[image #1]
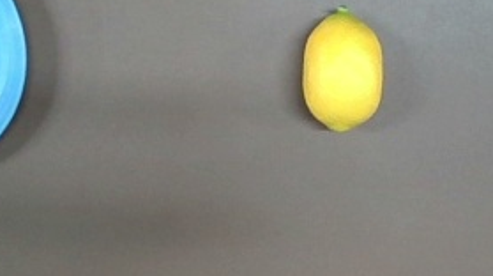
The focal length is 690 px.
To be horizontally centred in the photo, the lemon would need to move left.
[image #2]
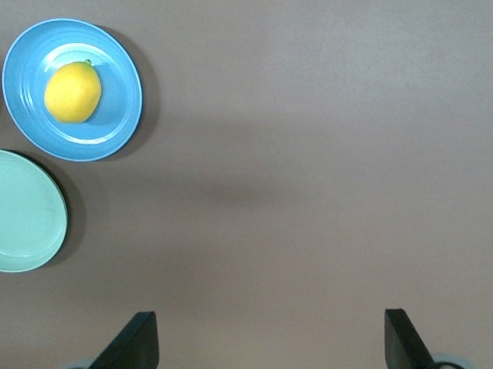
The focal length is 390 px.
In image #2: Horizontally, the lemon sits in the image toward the left.
